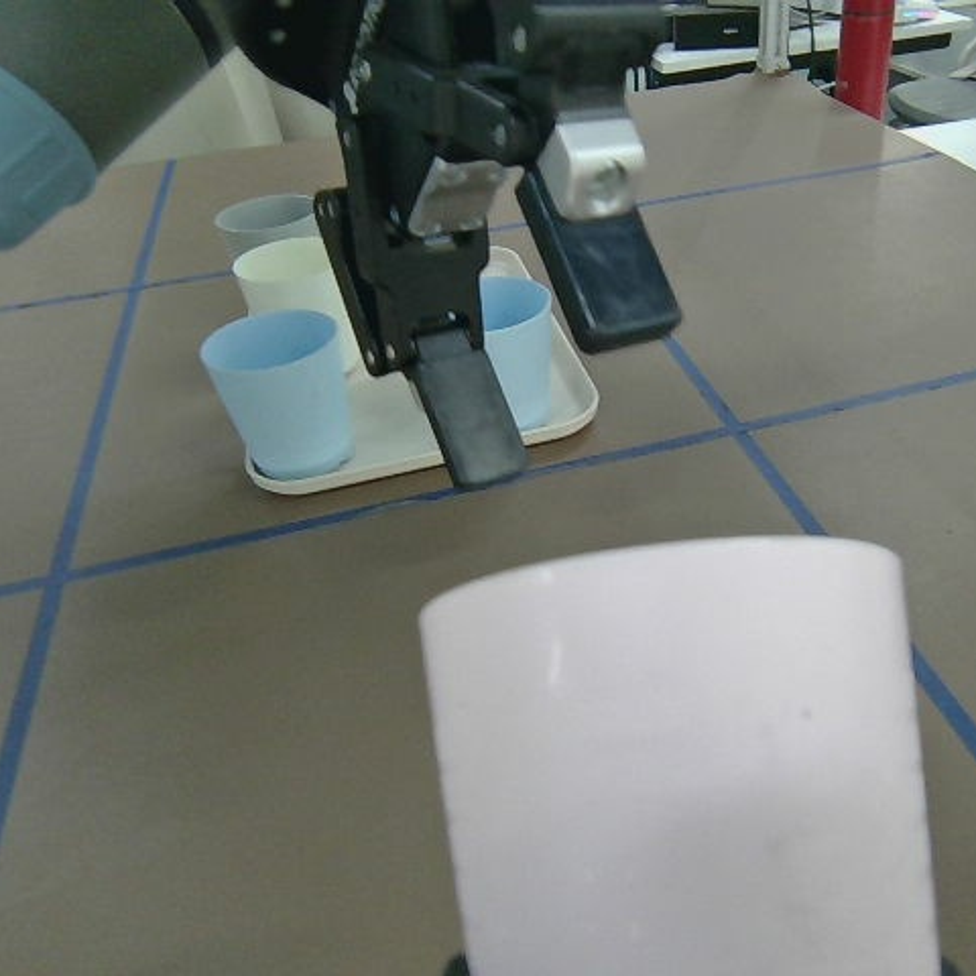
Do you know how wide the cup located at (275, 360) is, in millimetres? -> roughly 63 millimetres
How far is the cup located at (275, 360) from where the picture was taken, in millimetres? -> The cup located at (275, 360) sits about 531 millimetres away.
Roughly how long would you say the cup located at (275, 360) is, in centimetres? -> It's 9 centimetres long.
